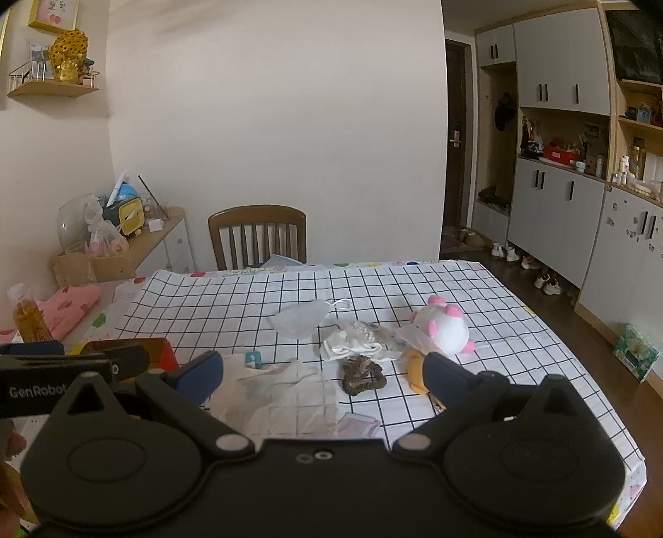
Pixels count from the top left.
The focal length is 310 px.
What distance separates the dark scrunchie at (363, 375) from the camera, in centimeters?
The range from the camera to the dark scrunchie at (363, 375) is 44.3 cm.
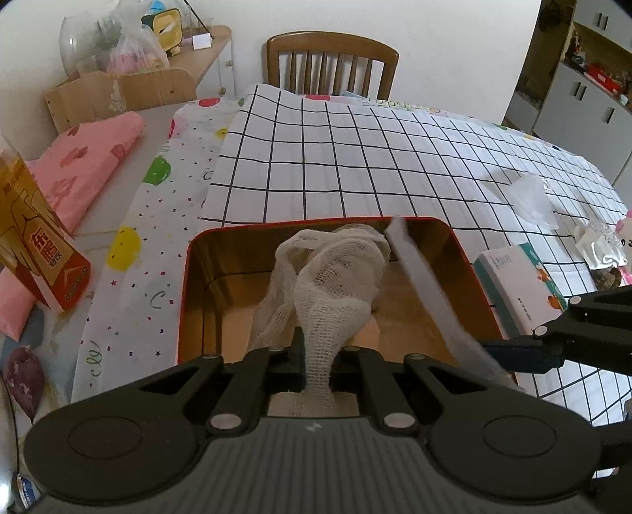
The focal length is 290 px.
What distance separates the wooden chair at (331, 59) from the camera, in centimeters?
The range from the camera to the wooden chair at (331, 59) is 88.8 cm.
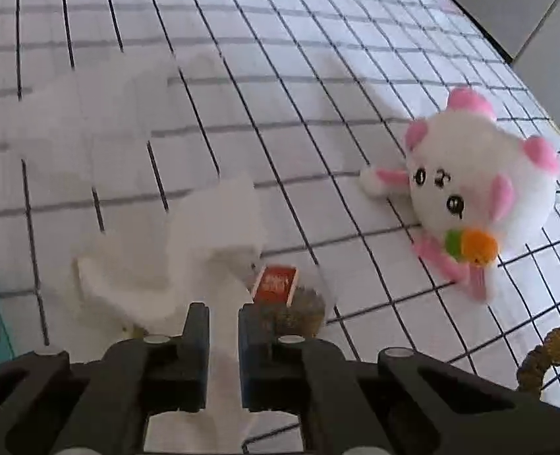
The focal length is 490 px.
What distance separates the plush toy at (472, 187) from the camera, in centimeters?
The range from the camera to the plush toy at (472, 187) is 28.2 cm.
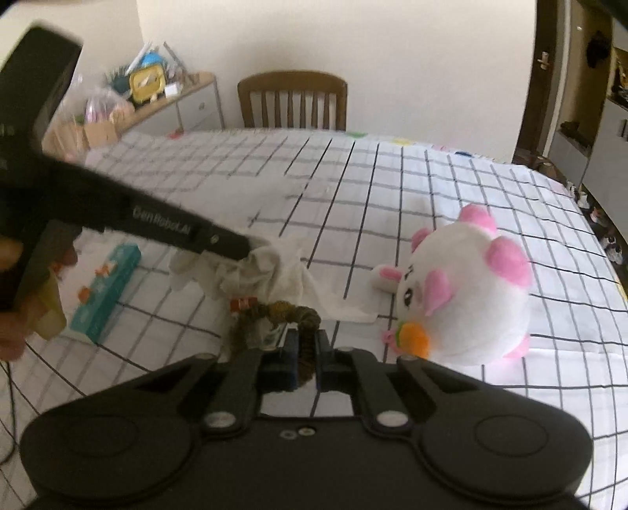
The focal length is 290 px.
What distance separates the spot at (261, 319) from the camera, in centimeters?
The range from the camera to the spot at (261, 319) is 16.4 cm.
